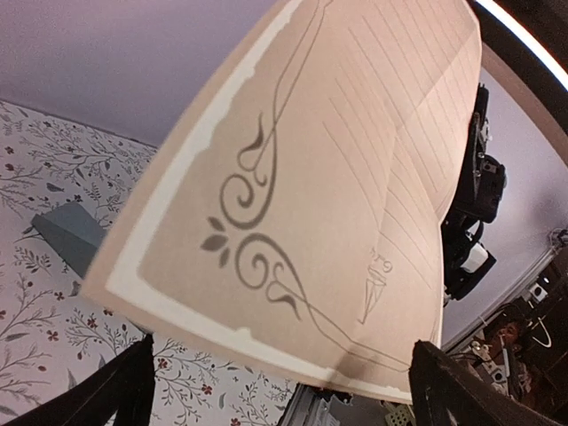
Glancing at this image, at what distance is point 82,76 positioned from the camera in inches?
19.40

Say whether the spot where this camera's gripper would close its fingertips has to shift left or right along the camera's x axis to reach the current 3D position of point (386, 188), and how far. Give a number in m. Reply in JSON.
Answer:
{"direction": "right", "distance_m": 0.047}

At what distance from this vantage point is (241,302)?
6.3cm

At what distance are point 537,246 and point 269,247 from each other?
986 millimetres

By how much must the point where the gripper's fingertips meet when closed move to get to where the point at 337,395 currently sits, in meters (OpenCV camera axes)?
(0.129, 0.377, 0.505)

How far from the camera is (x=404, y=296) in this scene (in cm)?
12.9

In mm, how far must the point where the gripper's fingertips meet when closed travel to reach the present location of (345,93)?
101

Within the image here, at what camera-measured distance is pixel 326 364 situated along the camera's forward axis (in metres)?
0.083

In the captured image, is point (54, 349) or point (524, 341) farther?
point (524, 341)

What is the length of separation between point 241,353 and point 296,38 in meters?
0.091

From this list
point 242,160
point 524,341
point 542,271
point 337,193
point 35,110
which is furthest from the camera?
point 524,341

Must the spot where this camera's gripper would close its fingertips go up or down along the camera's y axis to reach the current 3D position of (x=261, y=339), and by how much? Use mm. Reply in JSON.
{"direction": "up", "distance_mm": 22}

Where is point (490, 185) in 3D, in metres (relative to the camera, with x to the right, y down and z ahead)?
(0.200, -0.023, 0.242)

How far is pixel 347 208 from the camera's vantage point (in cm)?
10.1

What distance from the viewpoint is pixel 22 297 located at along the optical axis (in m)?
0.230

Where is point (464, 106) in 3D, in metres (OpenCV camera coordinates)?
(0.133, -0.074, 0.183)

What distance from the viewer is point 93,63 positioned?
491mm

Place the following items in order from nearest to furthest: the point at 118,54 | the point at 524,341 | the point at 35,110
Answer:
the point at 35,110 → the point at 118,54 → the point at 524,341

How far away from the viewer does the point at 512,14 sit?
1.326 metres

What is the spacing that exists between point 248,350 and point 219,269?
0.065 ft

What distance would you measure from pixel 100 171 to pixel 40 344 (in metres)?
0.380

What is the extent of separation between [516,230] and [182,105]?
3.441 feet

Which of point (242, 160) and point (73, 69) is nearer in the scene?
point (242, 160)

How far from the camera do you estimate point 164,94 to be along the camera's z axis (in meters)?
0.723

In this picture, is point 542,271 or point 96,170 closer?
point 96,170

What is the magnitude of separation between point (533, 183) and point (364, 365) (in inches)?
37.20

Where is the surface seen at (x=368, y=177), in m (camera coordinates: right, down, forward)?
(0.035, -0.013, 0.116)
